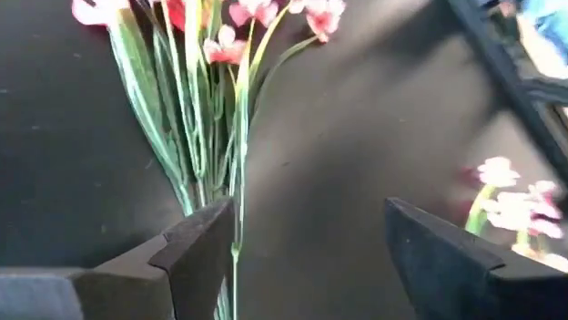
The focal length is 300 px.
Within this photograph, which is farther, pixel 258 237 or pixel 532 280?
pixel 258 237

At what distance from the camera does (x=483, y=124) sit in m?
0.342

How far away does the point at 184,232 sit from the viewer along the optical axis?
2.90 inches

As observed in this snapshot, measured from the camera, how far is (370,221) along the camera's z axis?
231 mm

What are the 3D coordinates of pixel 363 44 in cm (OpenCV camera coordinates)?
(7.4, -10.8, 27.5)

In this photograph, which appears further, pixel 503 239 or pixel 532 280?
pixel 503 239

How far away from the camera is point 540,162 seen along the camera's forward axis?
1.276ft

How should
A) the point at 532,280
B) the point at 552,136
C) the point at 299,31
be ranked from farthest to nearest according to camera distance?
1. the point at 552,136
2. the point at 299,31
3. the point at 532,280

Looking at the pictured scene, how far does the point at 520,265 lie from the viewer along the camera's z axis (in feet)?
0.199

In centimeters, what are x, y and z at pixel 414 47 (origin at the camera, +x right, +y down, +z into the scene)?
(13.9, -11.9, 31.2)

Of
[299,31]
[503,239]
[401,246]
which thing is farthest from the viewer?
[503,239]

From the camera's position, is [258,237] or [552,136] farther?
[552,136]

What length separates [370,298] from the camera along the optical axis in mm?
216

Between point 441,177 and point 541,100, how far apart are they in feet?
0.767

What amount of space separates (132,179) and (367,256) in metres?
0.170

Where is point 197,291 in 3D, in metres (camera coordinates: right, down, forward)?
(-0.021, 0.032, 0.071)

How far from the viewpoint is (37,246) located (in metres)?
0.136

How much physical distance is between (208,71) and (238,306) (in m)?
0.142

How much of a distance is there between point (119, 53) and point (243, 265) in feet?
0.461

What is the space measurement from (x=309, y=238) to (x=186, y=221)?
0.443ft

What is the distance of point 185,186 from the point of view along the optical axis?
0.554 ft

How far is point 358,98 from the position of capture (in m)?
0.256

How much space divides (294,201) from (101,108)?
12.9 centimetres
